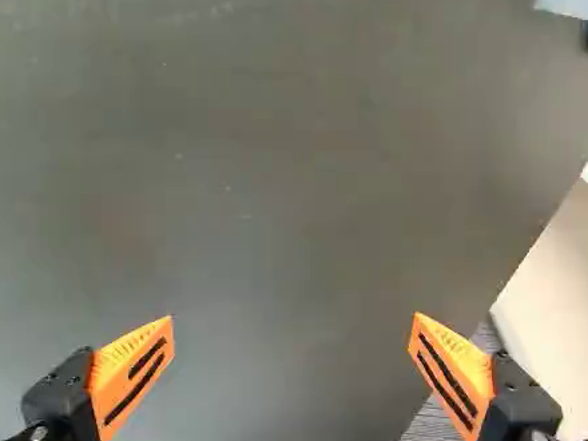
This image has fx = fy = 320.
Q: How far does the surface at 66,294 lie from the point of view of this shot? A rough figure will do.
A: Estimated at 182 mm.
Q: The surface at 468,38 vs the surface at 362,213: is the first one farther from the camera? Yes or no?
A: No.
Q: Can you estimate how far the surface at 143,50 is from the surface at 418,361? A rough figure will do.
A: About 200 mm.
Q: how far away is the surface at 151,226 from the camera in this shot
A rough figure will do.
A: I'd say 182 mm.
Q: Which of the two, the surface at 143,50 or the surface at 418,361, is further from the camera?
A: The surface at 418,361 is the farther one.
